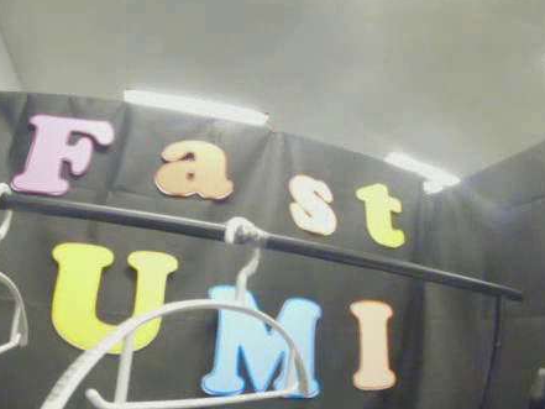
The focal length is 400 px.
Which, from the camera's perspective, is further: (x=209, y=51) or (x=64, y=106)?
(x=209, y=51)

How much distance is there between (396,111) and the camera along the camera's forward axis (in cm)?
277.0

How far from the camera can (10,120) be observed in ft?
3.62

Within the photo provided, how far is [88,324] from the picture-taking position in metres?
0.85

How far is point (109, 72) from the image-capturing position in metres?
2.63

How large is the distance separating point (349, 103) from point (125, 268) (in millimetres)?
2294

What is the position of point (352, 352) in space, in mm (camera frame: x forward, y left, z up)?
(987, -240, -424)

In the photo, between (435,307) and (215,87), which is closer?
(435,307)

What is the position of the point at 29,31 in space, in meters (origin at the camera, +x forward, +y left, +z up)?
(2.086, 1.434, 1.443)

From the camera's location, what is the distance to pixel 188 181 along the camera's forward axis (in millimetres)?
1230

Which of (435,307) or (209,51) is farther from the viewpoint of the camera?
(209,51)

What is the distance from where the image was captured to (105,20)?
2.16 metres

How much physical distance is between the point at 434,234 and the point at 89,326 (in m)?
1.20

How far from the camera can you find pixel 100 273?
37.14 inches

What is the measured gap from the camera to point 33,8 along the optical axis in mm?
1908

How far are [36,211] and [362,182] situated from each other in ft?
4.05

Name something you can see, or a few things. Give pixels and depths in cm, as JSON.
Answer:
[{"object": "black rail", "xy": [151, 219], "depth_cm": 37.3}]

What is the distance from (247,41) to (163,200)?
5.600 feet
